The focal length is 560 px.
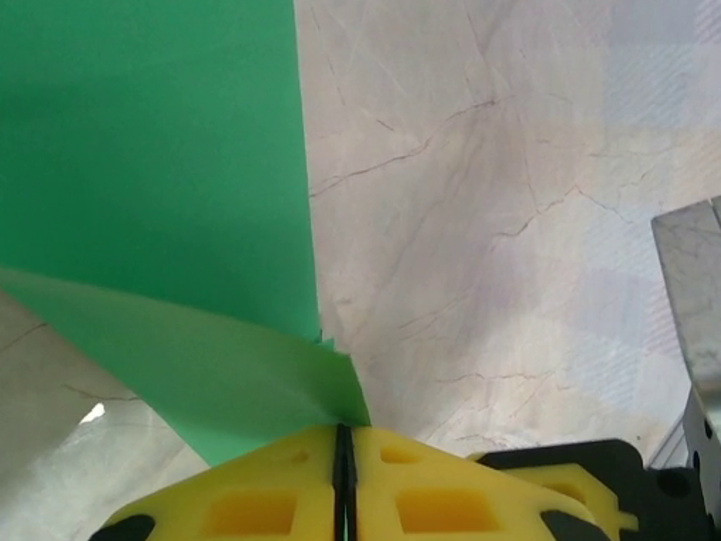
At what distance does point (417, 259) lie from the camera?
160 millimetres

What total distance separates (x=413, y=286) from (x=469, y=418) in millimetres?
71

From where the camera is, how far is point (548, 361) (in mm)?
257

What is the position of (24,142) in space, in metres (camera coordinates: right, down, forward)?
(-0.047, -0.018, 0.076)

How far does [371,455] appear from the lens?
0.258 feet

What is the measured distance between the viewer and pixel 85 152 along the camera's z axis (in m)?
0.08

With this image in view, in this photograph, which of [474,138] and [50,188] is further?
[474,138]

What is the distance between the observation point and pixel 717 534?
0.394 ft

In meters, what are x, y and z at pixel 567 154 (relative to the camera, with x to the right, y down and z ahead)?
(0.083, -0.047, 0.224)

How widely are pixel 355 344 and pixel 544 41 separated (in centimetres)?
12.5

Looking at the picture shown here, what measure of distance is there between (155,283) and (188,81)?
35 mm

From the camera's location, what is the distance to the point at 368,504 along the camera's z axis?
6.7 centimetres

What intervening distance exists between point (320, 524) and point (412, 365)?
10.9cm

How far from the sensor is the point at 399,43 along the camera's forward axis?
134mm

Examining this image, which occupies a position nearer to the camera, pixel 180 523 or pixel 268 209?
pixel 180 523

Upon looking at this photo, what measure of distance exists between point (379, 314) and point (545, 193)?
0.10 meters

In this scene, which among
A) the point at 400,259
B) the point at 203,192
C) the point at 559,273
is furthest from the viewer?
the point at 559,273

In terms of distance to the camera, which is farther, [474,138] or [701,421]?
[474,138]

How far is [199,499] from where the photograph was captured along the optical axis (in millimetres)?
68

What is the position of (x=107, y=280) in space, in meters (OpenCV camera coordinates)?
(-0.041, 0.002, 0.089)

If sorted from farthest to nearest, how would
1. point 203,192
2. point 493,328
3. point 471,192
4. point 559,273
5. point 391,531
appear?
point 559,273 → point 493,328 → point 471,192 → point 203,192 → point 391,531

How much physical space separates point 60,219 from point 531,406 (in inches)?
8.67

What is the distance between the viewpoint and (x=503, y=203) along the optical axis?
0.19 meters
